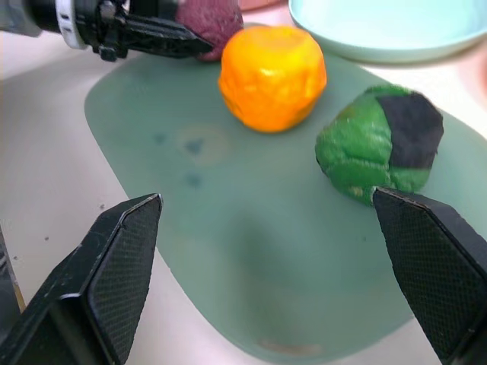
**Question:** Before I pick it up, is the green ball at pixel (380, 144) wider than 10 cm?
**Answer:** No.

